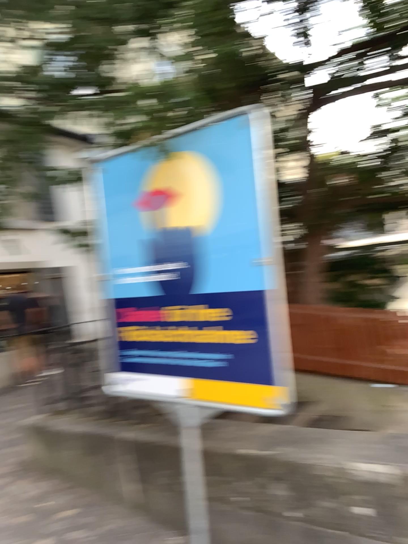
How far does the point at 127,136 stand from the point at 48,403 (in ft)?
9.30

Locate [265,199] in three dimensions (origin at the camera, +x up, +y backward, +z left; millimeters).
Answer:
(283, -1818, -243)

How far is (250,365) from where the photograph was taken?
1922mm

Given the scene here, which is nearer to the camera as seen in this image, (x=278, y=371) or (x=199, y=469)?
(x=278, y=371)

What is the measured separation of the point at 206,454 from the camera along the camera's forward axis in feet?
9.00

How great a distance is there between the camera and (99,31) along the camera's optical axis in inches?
120

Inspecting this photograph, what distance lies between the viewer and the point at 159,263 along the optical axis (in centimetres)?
221

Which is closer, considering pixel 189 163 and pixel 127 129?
pixel 189 163

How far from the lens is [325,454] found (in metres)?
2.24

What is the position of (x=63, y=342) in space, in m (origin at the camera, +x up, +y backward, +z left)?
(-0.65, -4.14, 1.28)

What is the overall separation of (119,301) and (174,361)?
1.52 feet

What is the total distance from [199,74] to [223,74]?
0.09 metres

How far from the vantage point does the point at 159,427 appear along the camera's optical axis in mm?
3174

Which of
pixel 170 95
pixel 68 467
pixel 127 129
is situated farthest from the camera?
pixel 68 467

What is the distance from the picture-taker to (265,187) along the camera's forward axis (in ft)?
5.95

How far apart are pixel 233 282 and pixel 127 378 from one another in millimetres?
857

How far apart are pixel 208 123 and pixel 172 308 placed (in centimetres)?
86

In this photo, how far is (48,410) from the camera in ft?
13.9

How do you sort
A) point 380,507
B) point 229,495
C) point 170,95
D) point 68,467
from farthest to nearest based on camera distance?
point 68,467
point 229,495
point 380,507
point 170,95

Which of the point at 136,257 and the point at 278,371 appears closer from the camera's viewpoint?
the point at 278,371

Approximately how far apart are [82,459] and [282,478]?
1.93 meters

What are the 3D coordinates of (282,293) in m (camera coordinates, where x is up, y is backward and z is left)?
(-0.09, -1.85, -0.32)

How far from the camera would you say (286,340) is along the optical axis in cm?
188
